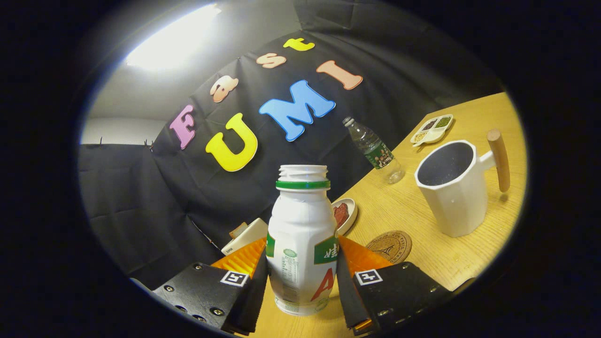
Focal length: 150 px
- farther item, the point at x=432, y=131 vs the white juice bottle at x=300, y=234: The point at x=432, y=131
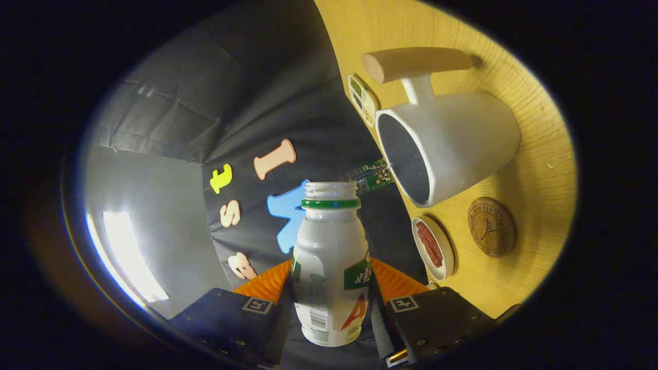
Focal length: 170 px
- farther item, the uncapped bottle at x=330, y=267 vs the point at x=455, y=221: The point at x=455, y=221
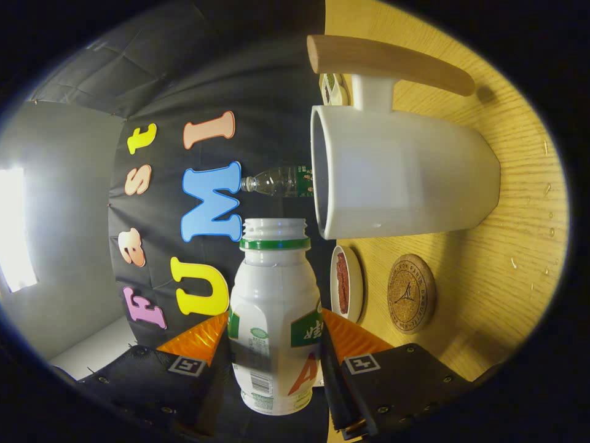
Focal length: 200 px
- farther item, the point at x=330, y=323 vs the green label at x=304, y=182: The green label at x=304, y=182
